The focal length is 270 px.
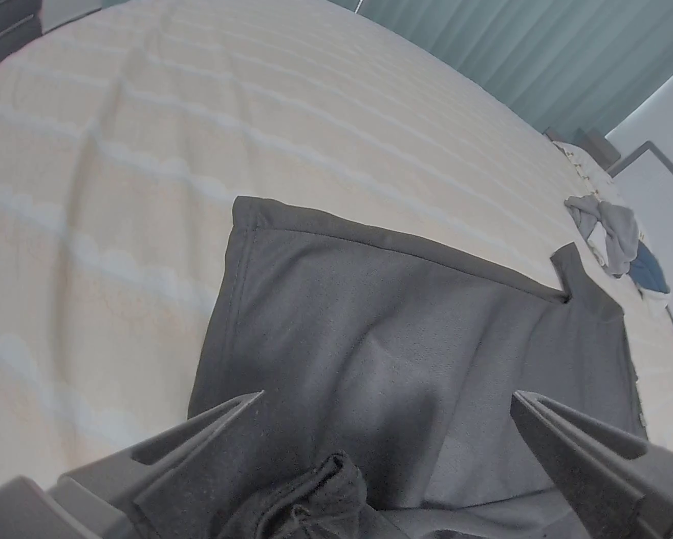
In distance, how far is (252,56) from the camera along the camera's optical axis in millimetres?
297

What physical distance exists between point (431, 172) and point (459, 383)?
243 mm

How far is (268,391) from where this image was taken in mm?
123

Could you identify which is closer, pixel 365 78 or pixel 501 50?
pixel 365 78

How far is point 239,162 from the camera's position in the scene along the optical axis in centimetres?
19.7

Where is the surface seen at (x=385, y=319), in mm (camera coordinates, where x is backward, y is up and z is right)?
(-163, -32, 30)

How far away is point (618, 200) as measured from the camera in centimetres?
69.6

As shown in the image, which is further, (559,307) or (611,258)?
(611,258)

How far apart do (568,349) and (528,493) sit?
0.173 metres

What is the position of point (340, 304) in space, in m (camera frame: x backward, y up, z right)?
(-0.159, -0.021, 0.002)

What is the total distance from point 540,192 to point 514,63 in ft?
4.051

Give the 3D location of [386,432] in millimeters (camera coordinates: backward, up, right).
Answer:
(-125, -86, 24)

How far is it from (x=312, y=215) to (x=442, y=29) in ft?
5.022

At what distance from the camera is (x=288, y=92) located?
0.275 metres

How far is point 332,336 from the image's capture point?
0.147m

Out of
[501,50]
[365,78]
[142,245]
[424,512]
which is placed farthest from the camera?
[501,50]

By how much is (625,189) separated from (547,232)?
56.24 inches

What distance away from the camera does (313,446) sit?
11.5cm

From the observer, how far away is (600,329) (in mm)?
259

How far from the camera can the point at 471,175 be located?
34.0cm

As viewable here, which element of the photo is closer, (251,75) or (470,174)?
(251,75)

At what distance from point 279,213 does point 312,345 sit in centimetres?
8.5

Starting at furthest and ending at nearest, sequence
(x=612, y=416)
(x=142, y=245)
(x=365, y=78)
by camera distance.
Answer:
1. (x=365, y=78)
2. (x=612, y=416)
3. (x=142, y=245)
